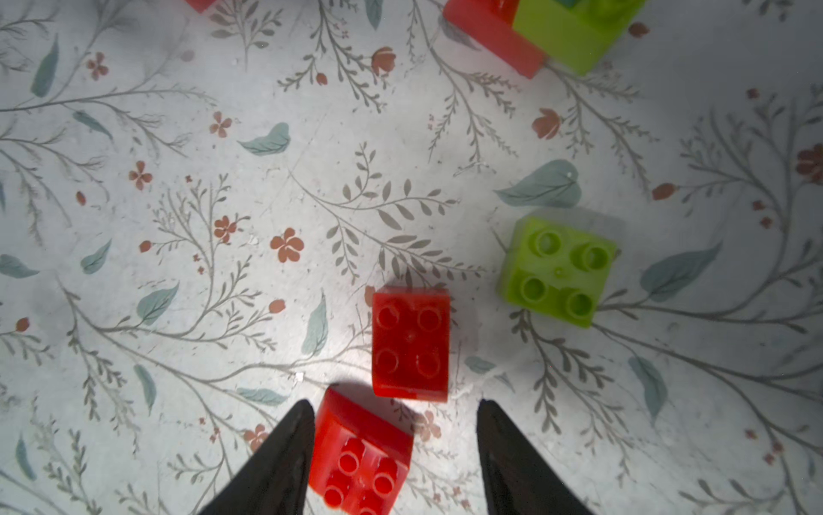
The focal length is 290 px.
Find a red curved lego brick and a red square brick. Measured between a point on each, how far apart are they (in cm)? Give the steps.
Red curved lego brick: pixel (360, 455), depth: about 12.0 cm
Red square brick: pixel (410, 343), depth: about 11.6 cm
Gap in the image plane: about 4.9 cm
Depth gap = 12.0 - 11.6 = 0.4 cm
Distance = sqrt(gap in the image plane^2 + depth gap^2) = sqrt(4.9^2 + 0.4^2) = 4.9 cm
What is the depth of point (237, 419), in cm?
15.1
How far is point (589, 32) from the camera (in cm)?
8.9
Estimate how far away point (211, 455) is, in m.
0.154
